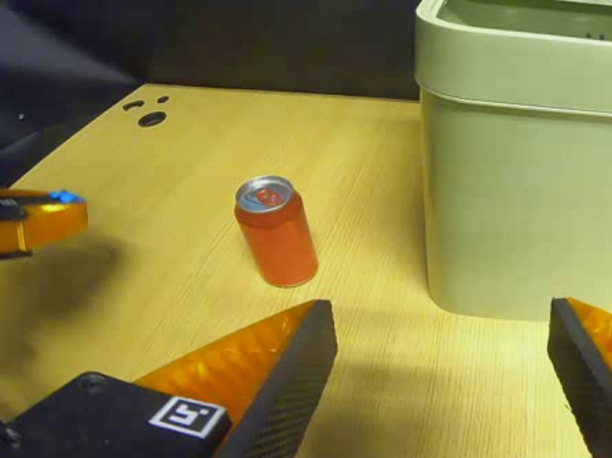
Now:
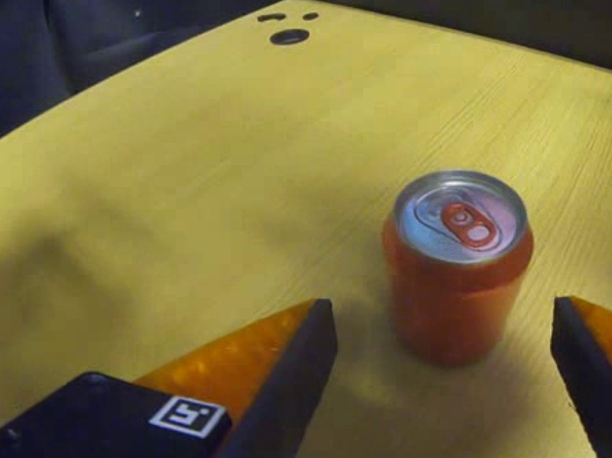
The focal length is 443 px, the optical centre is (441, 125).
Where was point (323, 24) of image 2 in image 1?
[174, 104]
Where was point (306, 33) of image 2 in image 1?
[163, 114]
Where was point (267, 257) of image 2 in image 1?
[185, 260]
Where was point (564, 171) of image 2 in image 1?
[348, 175]
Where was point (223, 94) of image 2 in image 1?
[119, 169]
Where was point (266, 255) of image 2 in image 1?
[184, 258]
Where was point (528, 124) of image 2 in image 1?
[324, 150]
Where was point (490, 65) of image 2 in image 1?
[294, 114]
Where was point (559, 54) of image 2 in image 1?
[343, 95]
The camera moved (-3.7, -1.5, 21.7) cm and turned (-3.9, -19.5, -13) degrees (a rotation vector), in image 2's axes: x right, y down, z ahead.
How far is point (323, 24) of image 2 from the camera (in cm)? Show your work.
In image 1: (174, 104)
Lens distortion: too large to triangulate
Depth by eye ≈ 62.0 cm
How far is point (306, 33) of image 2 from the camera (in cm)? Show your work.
In image 1: (163, 114)
Lens distortion: too large to triangulate
Depth by eye ≈ 59.0 cm
